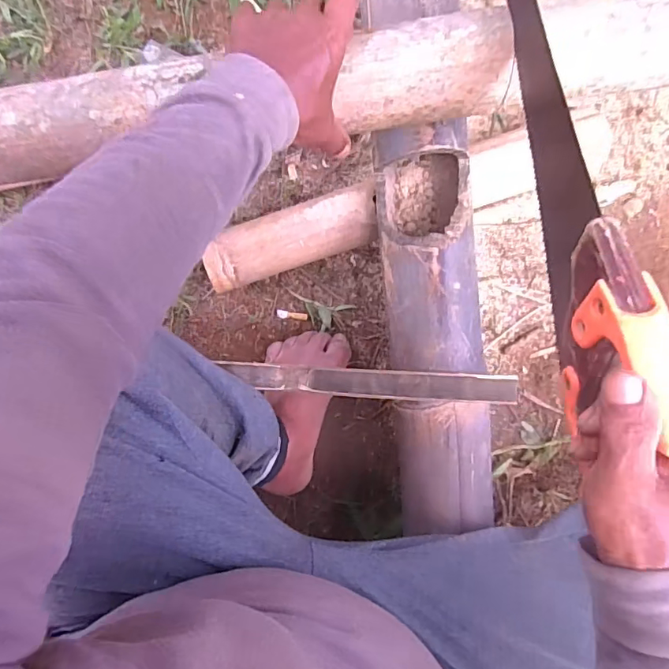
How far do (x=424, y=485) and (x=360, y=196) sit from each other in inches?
12.98

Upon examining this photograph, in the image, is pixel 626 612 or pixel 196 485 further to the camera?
pixel 196 485

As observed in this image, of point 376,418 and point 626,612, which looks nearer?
point 626,612

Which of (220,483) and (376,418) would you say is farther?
(376,418)

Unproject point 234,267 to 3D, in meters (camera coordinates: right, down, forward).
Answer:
(-0.119, -0.077, 0.576)

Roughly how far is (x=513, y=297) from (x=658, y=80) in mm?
268

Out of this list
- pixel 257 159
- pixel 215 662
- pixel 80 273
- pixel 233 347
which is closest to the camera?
pixel 215 662

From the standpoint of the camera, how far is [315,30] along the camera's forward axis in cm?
38.6

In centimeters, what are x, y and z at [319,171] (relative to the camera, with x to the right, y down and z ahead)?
(-2.3, -21.0, 66.1)

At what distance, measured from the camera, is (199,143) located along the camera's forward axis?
0.966 ft

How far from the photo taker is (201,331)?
639mm

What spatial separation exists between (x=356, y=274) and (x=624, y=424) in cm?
42.8

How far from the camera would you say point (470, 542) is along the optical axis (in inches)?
18.25

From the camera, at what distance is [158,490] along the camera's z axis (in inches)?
12.78

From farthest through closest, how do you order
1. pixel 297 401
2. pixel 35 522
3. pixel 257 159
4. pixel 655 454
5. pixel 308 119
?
pixel 297 401
pixel 308 119
pixel 257 159
pixel 655 454
pixel 35 522

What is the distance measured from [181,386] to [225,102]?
0.213m

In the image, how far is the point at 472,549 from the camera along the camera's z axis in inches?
17.97

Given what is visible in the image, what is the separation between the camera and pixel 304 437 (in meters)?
0.558

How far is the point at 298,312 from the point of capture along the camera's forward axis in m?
0.645

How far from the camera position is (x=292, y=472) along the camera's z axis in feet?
1.862

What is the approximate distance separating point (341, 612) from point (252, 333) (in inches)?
15.42

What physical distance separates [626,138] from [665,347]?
1.686 ft

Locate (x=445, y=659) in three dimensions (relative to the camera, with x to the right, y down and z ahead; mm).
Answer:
(89, 265, 399)
